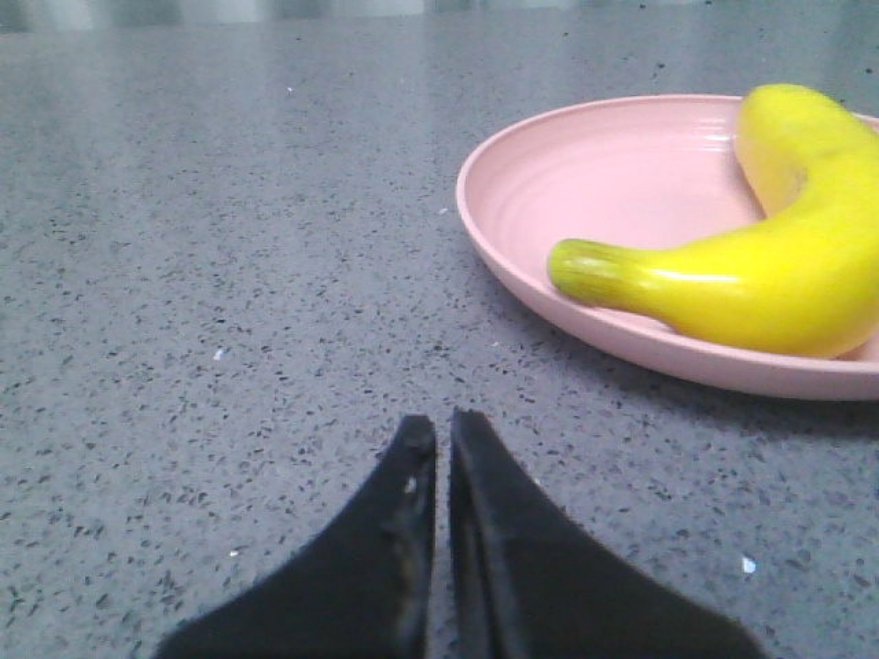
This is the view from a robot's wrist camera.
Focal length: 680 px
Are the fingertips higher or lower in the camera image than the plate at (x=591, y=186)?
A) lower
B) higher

A

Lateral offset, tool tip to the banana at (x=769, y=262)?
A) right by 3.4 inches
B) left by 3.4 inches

A

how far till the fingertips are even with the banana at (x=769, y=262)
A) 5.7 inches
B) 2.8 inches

B

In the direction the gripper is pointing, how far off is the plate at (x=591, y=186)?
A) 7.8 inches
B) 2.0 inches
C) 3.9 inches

A

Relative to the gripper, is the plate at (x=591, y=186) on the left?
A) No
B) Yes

A

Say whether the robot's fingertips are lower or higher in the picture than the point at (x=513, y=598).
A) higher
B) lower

A

